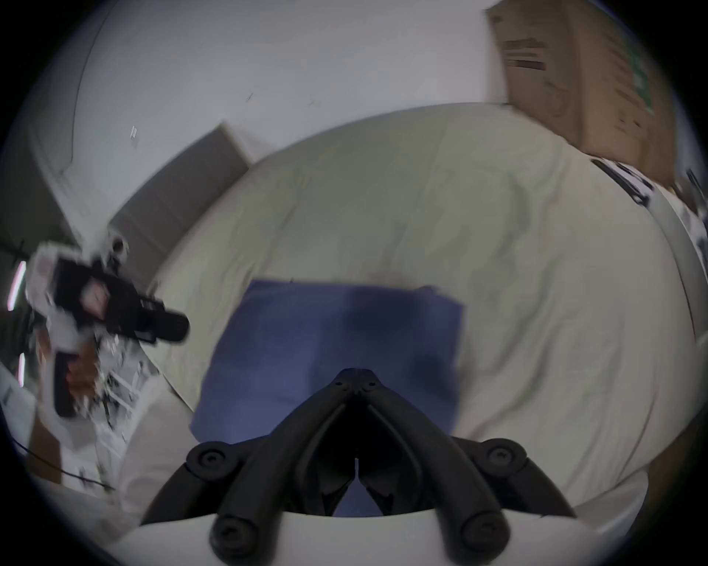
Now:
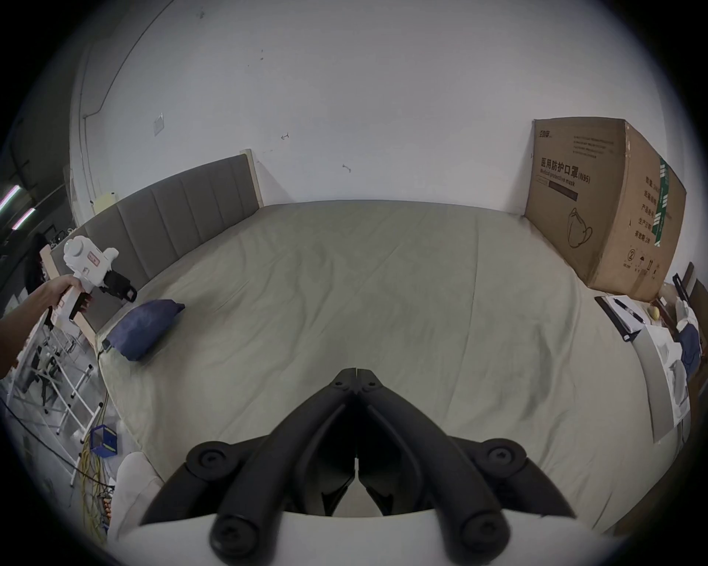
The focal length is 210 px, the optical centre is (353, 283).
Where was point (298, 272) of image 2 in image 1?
[277, 193]
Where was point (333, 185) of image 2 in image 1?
[309, 122]
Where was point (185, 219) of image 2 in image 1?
[183, 198]
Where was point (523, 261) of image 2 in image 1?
[499, 131]
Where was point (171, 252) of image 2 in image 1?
[179, 229]
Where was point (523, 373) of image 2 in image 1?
[493, 211]
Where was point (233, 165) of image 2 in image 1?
[212, 140]
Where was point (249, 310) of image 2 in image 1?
[239, 234]
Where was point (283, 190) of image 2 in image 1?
[265, 142]
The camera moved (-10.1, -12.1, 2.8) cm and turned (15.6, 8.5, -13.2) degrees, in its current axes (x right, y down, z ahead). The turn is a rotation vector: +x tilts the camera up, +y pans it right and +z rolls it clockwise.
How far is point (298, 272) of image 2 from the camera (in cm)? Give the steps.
Same point in image 1: (277, 193)
Lens distortion: too large to triangulate
Depth ≈ 49.4 cm
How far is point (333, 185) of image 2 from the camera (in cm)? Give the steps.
Same point in image 1: (309, 122)
Lens distortion: too large to triangulate
Depth ≈ 103.8 cm
